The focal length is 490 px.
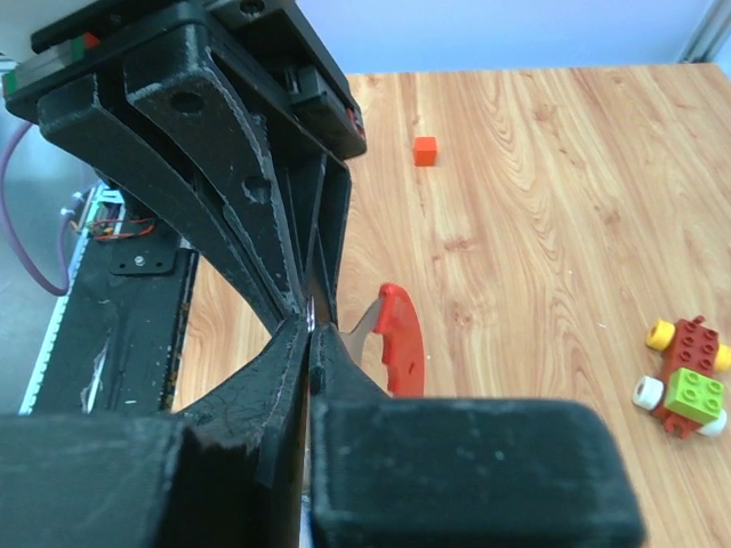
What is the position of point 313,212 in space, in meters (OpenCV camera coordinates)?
(-0.019, -0.022, 0.172)

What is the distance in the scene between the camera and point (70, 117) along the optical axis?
11.1 centimetres

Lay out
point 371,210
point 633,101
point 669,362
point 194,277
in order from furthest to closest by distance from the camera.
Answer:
point 633,101 → point 371,210 → point 194,277 → point 669,362

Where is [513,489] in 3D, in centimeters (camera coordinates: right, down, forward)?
(0.9, 1.3, 3.1)

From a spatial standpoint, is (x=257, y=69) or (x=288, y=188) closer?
(x=257, y=69)

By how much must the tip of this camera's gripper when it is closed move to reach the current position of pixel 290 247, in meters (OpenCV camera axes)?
(-0.007, -0.025, 0.004)

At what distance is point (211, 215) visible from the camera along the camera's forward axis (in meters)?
0.14

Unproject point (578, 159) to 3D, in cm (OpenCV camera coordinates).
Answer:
(26.2, -14.2, 62.4)

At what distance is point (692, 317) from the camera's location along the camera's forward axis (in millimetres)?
502

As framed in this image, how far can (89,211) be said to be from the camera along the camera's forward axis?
55.5 cm

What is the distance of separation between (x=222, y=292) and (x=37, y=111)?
39.3 cm

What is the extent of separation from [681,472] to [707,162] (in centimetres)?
39.7

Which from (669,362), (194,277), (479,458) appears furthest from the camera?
(194,277)

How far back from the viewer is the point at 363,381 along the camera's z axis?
0.312 feet

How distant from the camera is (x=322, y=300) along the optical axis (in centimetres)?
18.4

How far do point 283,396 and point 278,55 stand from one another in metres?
0.10

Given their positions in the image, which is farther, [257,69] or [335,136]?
[335,136]

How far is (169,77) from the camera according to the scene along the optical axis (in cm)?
10.4

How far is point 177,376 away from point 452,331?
0.882 ft

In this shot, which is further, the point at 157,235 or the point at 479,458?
the point at 157,235

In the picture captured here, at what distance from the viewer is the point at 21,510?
28 mm

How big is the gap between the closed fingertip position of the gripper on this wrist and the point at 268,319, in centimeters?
2.5

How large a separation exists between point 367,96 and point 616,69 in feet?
1.20

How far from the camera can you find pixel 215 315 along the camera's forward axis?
1.595 ft

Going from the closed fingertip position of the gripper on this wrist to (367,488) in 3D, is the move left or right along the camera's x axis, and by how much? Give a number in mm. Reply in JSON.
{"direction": "right", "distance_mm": 17}

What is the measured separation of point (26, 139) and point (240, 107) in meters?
0.68

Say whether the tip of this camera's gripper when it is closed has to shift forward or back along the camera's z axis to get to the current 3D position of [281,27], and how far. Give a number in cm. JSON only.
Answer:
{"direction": "back", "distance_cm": 2.3}
